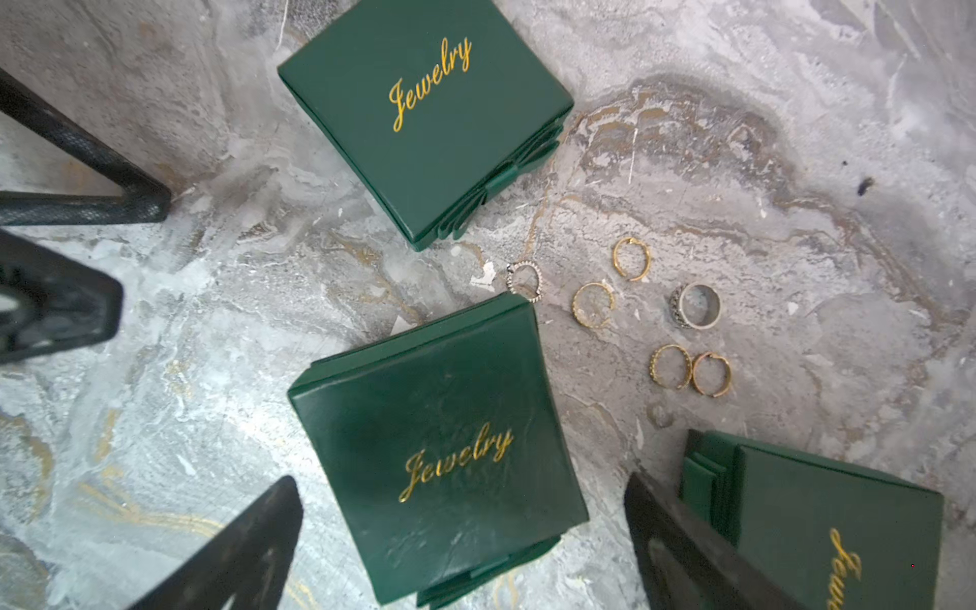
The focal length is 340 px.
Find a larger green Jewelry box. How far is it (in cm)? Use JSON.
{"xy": [435, 102], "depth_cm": 13.5}
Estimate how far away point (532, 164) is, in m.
0.146
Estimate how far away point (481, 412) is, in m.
0.111
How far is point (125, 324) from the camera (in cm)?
16.0
